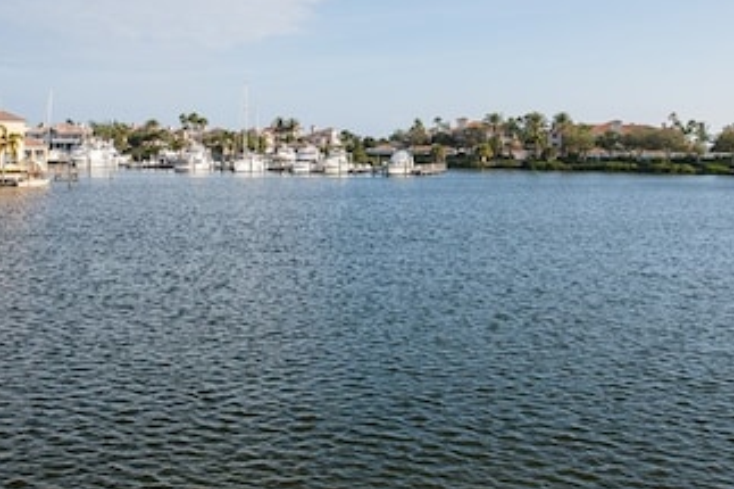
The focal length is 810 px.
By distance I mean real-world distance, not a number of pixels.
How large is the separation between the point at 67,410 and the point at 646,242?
40.6 m

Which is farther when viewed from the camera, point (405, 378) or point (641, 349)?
point (641, 349)

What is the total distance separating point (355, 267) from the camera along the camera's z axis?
122 ft

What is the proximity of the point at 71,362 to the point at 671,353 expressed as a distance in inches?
621

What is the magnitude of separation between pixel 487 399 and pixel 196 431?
6358mm

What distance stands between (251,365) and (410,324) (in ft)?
21.6

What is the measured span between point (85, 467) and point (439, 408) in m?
7.31

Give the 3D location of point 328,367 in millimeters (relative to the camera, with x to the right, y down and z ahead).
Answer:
(-998, 3013, 20373)

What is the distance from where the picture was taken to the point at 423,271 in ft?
118

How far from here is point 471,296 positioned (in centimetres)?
3009

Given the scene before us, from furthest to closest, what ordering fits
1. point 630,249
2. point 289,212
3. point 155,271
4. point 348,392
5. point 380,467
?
point 289,212 > point 630,249 > point 155,271 > point 348,392 > point 380,467

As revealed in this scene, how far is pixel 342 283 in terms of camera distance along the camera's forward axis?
32778 mm

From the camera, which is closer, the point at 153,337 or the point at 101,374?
the point at 101,374

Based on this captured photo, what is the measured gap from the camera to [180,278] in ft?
108

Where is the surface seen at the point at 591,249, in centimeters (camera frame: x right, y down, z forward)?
(1237, 17, 4585)

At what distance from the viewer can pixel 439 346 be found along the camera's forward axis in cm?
2262

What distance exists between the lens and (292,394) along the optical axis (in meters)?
18.1

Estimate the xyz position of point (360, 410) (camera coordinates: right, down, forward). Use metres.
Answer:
(-0.18, 3.43, 17.24)

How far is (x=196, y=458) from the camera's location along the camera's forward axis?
14.4 m

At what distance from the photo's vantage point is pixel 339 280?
3336 cm

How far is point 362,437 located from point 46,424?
6.13m

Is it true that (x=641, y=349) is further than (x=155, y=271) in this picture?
No

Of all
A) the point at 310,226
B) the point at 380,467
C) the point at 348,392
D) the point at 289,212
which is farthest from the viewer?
the point at 289,212
